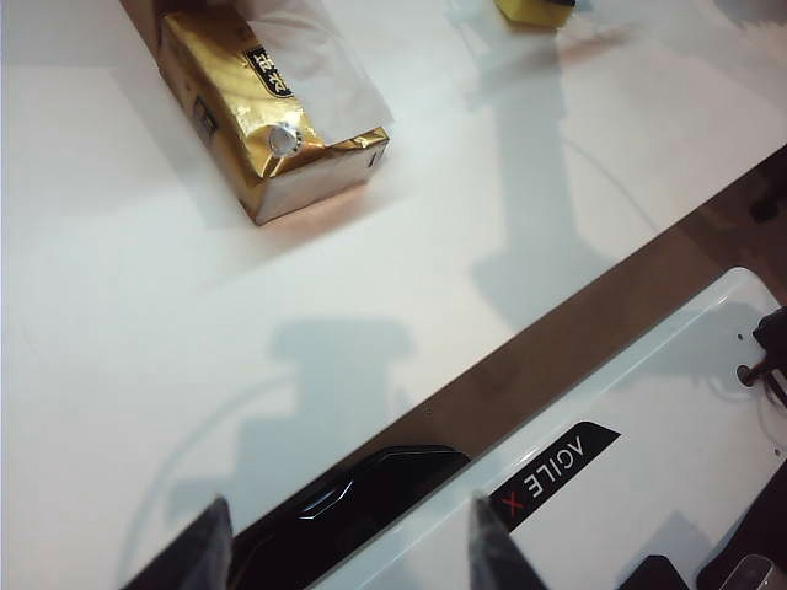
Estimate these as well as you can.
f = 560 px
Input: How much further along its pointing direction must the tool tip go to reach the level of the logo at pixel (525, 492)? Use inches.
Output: 8.4 inches
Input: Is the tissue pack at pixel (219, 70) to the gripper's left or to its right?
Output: left
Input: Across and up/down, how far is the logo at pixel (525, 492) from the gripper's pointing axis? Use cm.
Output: right by 9.2 centimeters; down by 23.1 centimeters
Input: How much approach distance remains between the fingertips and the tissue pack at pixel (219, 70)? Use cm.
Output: 31.5 centimeters
